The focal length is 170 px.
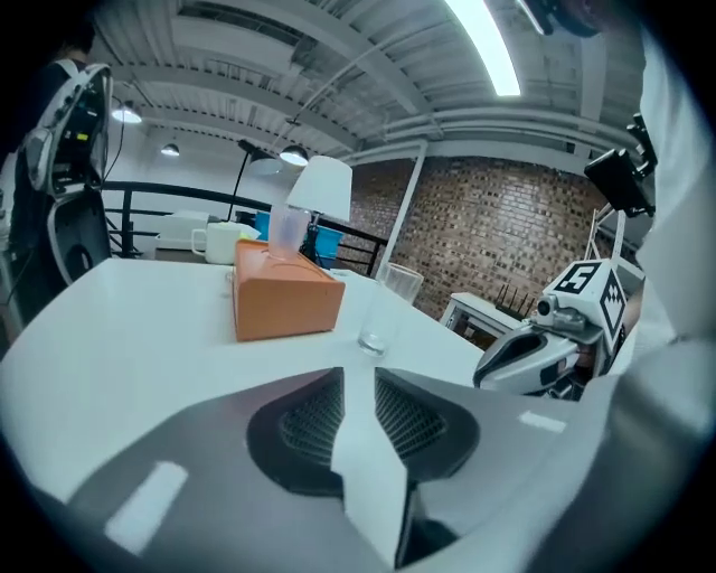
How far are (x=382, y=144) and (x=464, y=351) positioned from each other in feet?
12.553

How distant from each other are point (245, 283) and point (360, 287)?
0.406 metres

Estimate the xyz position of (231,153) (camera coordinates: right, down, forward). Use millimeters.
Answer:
(-3241, -3385, 3035)

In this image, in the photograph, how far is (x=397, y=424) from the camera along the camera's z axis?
8.0 centimetres

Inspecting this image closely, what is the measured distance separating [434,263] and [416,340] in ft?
6.356

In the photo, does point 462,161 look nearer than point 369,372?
No

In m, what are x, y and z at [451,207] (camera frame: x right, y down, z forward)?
(1.163, -0.986, 1.849)

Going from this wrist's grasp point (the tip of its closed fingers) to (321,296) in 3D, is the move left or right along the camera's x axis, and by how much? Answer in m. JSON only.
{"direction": "left", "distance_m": 0.058}

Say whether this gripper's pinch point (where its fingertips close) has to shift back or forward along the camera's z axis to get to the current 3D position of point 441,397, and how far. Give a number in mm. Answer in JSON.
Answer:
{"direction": "back", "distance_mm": 46}

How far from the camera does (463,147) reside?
5.306 feet

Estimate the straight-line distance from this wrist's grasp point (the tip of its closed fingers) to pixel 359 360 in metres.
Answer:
0.121

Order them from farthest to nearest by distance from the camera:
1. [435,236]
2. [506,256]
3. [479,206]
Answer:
[435,236]
[479,206]
[506,256]

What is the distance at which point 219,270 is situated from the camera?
0.329m

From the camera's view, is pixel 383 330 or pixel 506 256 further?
pixel 506 256

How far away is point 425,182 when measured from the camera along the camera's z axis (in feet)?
6.911

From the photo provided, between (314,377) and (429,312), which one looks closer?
(314,377)

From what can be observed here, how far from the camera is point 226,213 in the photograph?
3152 mm

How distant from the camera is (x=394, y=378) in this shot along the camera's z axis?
93mm

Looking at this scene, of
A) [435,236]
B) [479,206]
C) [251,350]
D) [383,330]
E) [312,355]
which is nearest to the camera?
[251,350]

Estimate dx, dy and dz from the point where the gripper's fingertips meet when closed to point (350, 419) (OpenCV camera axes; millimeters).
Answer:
(-15, 71, 25)

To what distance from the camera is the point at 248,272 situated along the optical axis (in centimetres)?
18.4

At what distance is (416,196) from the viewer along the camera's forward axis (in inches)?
87.54

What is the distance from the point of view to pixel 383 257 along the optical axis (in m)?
2.454

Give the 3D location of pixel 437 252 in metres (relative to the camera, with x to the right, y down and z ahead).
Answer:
(0.998, -0.427, 1.984)

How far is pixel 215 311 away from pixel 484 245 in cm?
214.8

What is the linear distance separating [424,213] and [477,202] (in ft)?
2.302

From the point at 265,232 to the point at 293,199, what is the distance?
281 mm
